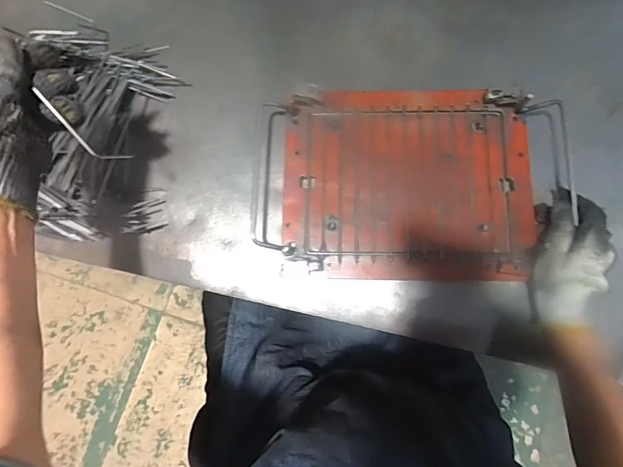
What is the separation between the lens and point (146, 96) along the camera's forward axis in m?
0.51

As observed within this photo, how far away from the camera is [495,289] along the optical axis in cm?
42.4

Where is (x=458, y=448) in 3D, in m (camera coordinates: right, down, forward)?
(0.121, 0.176, 0.300)

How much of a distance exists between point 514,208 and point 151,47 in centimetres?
52.7

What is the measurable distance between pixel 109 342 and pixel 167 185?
2.922ft

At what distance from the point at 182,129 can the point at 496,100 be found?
40.7cm

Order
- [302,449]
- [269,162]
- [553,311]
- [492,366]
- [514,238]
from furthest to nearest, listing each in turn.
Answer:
[492,366] > [269,162] > [514,238] > [553,311] > [302,449]

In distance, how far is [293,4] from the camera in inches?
21.08

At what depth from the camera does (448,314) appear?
43.8 cm

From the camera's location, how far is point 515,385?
1.03 meters

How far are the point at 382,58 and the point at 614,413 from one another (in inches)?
19.00

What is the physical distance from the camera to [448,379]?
0.51 meters

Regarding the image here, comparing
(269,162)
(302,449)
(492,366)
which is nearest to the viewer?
(302,449)

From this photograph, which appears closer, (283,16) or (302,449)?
(302,449)

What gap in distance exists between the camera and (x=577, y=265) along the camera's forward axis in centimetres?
36.9

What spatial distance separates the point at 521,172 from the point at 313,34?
0.34 meters

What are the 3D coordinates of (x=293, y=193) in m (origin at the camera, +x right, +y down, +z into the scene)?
(-0.021, -0.050, 0.468)

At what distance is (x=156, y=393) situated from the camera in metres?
1.12

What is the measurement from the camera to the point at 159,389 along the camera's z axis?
112.6 cm

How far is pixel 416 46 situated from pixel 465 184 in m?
0.21

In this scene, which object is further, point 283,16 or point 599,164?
point 283,16

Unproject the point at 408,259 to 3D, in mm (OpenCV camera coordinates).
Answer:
(116, 31, 439)

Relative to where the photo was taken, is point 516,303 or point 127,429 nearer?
point 516,303
